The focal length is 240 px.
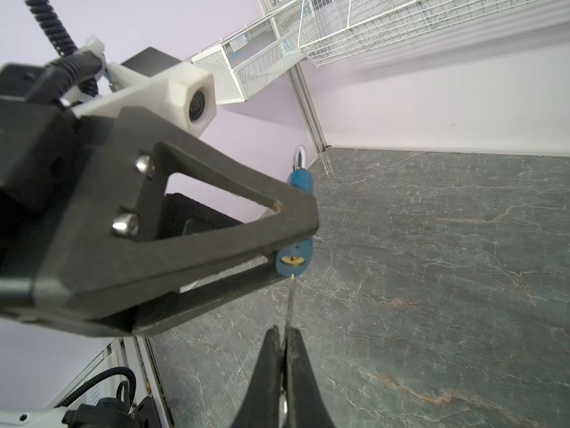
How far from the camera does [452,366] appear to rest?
0.291 metres

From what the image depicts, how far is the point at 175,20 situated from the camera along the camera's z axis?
509mm

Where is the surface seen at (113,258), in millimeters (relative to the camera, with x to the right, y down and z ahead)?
(-45, 11, 63)

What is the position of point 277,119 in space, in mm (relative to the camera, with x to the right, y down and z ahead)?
(-24, -273, 730)

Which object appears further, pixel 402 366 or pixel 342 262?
pixel 342 262

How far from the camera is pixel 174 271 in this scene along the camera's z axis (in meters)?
0.069

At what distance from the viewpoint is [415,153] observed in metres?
0.587

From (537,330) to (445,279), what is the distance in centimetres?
10.0

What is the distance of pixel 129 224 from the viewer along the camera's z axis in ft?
0.227

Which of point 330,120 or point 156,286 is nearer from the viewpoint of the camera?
point 156,286

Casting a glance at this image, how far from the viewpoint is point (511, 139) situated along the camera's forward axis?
480mm

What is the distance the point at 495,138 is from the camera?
0.499 metres

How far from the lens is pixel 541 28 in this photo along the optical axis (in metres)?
0.369

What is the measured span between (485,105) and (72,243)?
0.647 meters

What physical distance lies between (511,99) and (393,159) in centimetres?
23.1

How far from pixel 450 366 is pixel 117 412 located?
0.401 metres

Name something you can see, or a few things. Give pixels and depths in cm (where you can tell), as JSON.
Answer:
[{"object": "thin silver key", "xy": [290, 300]}, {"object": "brass keyhole", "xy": [292, 261], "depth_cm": 11.1}]

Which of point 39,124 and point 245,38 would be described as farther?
point 245,38
